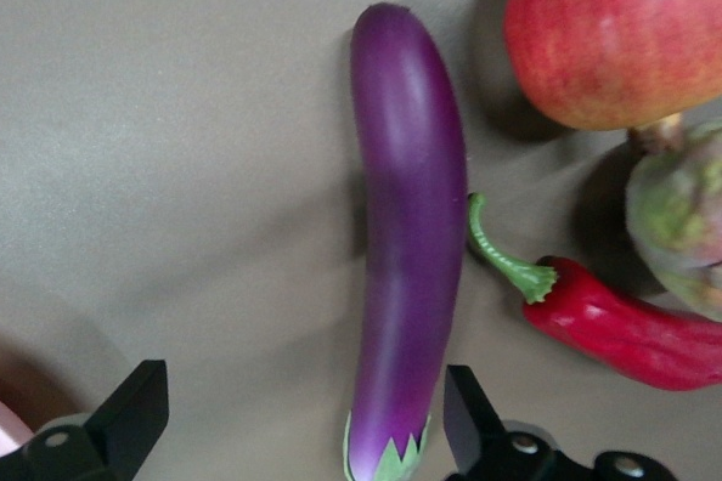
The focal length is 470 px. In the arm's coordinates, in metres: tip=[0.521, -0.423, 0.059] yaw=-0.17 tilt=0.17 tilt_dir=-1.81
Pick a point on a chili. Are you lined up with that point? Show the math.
Chili: at (625, 326)
Where the gripper would land: (316, 307)
Gap right in the image ≈ 0.125 m
Gap up in the image ≈ 0.008 m (as if seen from straight overhead; perspective puts the point's pixel below the landing spot)
Image right, in the arm's axes = (cos(yaw), sin(yaw)) = (cos(-0.17), sin(-0.17)) = (0.986, -0.169)
Image up, in the arm's axes = (-sin(yaw), cos(yaw)) = (0.169, 0.986)
Move = gap right · image right + gap up · image up = 0.125 · (0.986, -0.169) + 0.008 · (0.169, 0.986) = (0.125, -0.013) m
Goal = tip + move = (0.521, -0.423) + (0.125, -0.013) = (0.646, -0.436) m
Distance to move = √(0.125² + (-0.013)²) = 0.126 m
Lined up (within 0.02 m)? 0.126 ≥ 0.02, so no
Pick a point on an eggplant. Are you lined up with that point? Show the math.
Eggplant: at (406, 247)
Where the gripper would land: (316, 307)
Gap right in the image ≈ 0.037 m
Gap up in the image ≈ 0.044 m
Image right, in the arm's axes = (cos(yaw), sin(yaw)) = (cos(-0.17), sin(-0.17)) = (0.986, -0.169)
Image up, in the arm's axes = (-sin(yaw), cos(yaw)) = (0.169, 0.986)
Move = gap right · image right + gap up · image up = 0.037 · (0.986, -0.169) + 0.044 · (0.169, 0.986) = (0.044, 0.037) m
Goal = tip + move = (0.521, -0.423) + (0.044, 0.037) = (0.565, -0.386) m
Distance to move = √(0.044² + 0.037²) = 0.057 m
Lined up (within 0.02 m)? 0.057 ≥ 0.02, so no
